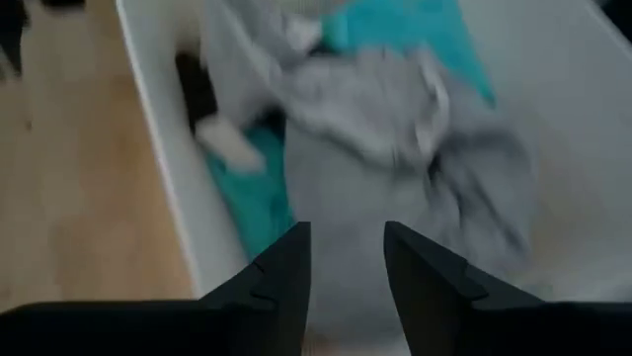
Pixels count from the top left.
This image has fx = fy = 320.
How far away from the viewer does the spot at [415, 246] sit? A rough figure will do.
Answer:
84 mm
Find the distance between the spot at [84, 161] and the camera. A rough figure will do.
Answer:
384 mm
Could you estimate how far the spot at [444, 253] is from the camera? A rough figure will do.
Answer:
79 mm
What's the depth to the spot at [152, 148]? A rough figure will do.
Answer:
395 mm
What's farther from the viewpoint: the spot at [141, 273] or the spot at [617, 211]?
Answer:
the spot at [141, 273]
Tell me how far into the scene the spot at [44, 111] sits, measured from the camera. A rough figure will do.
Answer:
404 mm
